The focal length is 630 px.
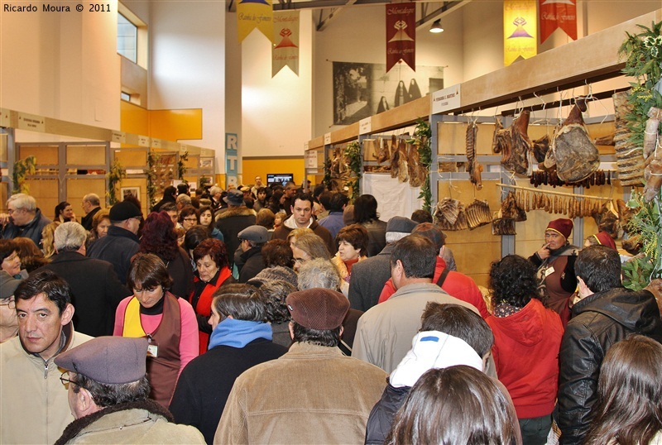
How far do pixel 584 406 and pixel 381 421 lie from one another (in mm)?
1293

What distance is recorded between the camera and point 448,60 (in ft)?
84.0

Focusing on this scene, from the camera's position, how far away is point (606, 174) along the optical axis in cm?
614

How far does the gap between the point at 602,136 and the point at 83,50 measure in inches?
508

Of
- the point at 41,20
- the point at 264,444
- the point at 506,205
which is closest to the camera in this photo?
the point at 264,444

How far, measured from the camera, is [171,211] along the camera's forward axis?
6.63 m

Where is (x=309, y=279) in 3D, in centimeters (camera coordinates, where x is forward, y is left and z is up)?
(320, 11, -29)

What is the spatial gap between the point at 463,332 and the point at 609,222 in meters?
3.51

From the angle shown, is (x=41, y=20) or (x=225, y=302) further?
(x=41, y=20)

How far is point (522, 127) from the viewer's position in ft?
18.2

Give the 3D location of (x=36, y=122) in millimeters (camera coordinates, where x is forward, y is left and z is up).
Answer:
(8039, 3780, 1292)

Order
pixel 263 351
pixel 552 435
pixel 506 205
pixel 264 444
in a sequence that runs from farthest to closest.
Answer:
pixel 506 205, pixel 552 435, pixel 263 351, pixel 264 444

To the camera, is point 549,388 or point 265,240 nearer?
point 549,388

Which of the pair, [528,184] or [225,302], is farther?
[528,184]

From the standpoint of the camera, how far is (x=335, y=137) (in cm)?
1164

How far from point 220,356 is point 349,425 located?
0.63 metres

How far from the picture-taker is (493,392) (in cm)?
127

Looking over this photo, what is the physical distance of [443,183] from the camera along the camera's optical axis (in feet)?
21.7

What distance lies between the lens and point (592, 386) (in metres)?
2.66

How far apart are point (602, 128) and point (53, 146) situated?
8246mm

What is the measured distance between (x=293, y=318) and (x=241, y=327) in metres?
0.37

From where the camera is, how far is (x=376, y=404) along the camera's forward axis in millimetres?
1841

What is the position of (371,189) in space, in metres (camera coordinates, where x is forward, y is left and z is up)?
(9.38, -0.61, 0.50)
